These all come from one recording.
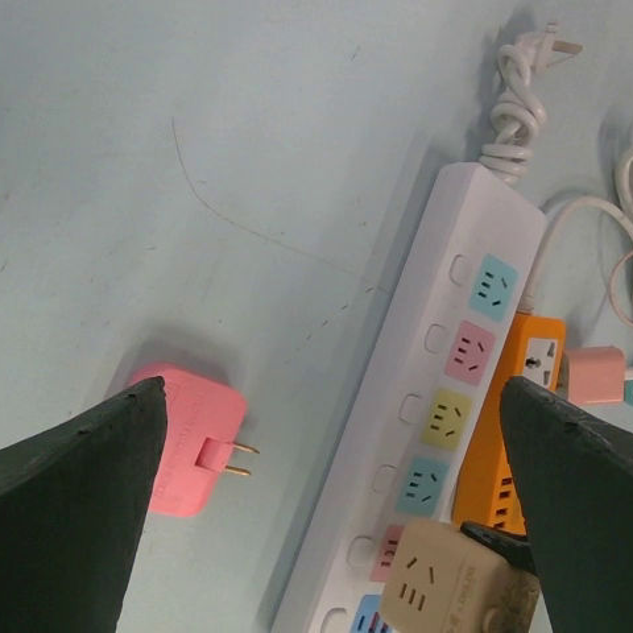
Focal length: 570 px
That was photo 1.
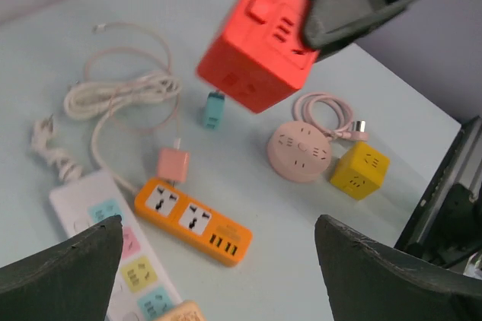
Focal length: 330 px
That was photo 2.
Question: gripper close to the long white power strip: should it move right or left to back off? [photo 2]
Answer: right

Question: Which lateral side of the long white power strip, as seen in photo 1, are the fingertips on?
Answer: left

